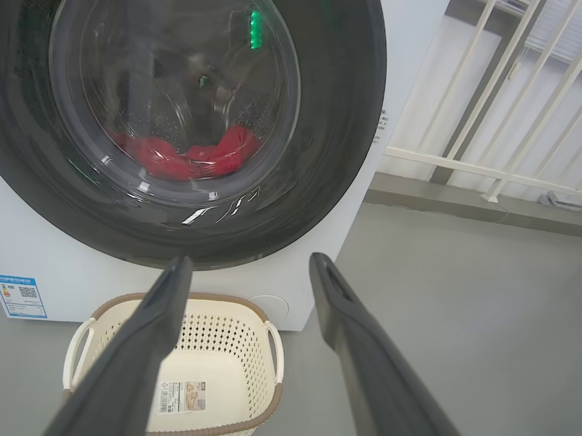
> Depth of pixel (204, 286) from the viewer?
Approximately 52.9 centimeters
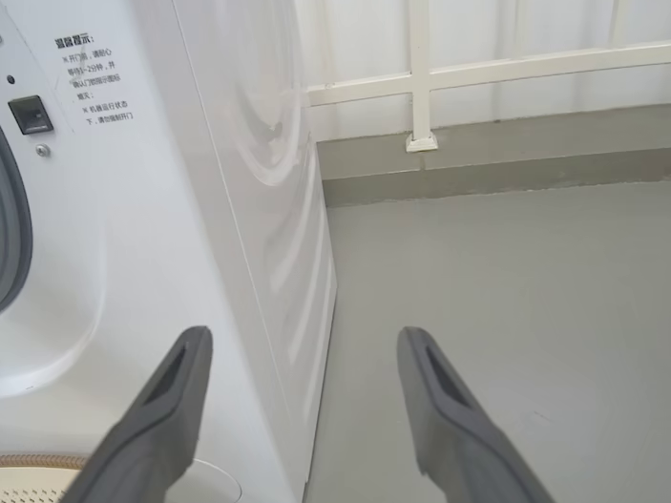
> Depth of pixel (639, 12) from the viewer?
Approximately 109.0 centimeters
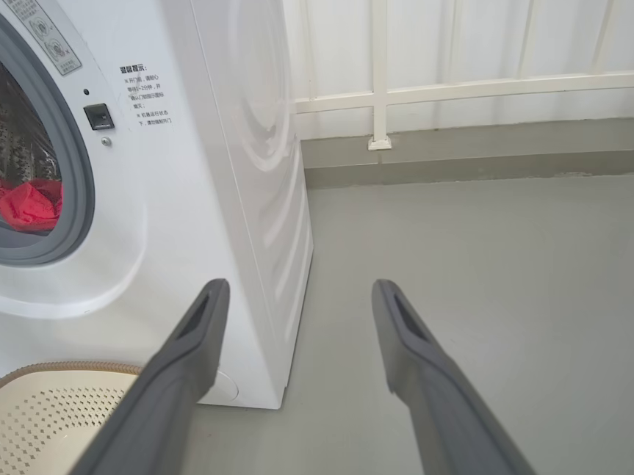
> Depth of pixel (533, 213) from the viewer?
Approximately 96.1 centimeters
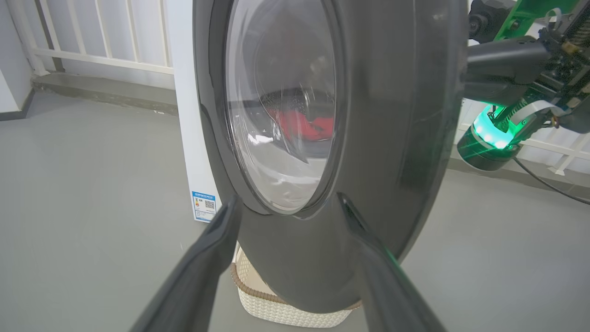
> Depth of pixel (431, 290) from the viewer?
Approximately 63.3 centimeters
